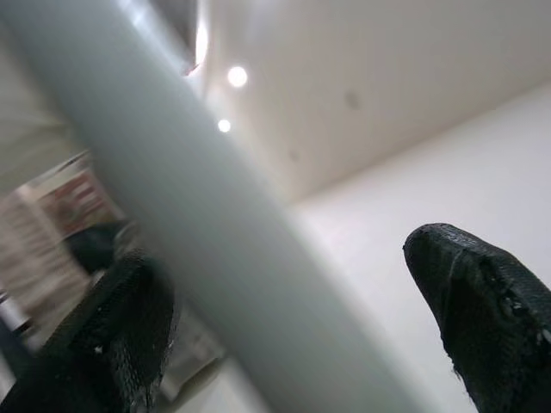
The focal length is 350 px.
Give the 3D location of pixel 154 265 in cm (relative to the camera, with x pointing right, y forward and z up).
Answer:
(-2.8, 8.0, -1.4)

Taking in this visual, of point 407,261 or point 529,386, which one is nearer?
point 529,386

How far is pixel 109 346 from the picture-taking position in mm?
62

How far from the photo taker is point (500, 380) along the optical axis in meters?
0.063

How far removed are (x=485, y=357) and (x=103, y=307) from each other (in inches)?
2.91

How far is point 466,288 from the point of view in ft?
0.236

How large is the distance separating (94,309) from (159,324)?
20mm

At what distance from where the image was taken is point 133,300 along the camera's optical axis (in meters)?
0.071

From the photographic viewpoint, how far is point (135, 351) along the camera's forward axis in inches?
2.77

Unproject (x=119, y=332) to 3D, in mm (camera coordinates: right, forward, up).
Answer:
(-29, 65, -24)

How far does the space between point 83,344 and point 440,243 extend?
0.255 feet

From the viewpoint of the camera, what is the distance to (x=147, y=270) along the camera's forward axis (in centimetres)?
7.8

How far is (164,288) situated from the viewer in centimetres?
8.3

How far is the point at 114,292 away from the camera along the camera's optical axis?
7.0 cm

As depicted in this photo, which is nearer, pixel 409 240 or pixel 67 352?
pixel 67 352

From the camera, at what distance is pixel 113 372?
2.52 inches

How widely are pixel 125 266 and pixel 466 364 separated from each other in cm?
7.7

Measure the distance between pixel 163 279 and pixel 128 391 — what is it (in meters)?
0.024

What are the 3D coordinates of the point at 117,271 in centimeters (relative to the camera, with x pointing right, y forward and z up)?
(-3.5, 7.8, -1.5)
